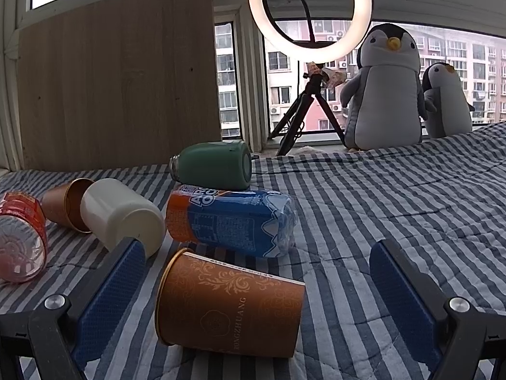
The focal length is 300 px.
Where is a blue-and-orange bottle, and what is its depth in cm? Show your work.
Position in the image: (230, 223)
Edges: (227, 249), (233, 191)
Apparent span = sqrt((233 - 227)^2 + (249 - 191)^2) = 58 px
True span ≈ 5.7 cm
Distance from the camera = focal length * true span / apparent span = 300 * 5.7 / 58 = 29.5 cm
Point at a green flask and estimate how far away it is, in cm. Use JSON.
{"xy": [216, 164], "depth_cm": 44.1}
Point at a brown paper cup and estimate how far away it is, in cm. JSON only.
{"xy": [228, 310], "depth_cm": 15.7}
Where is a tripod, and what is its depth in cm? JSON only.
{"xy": [310, 16], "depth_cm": 51.9}
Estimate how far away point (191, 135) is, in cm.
60.5
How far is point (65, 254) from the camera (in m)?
0.291
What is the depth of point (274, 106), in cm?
71.5
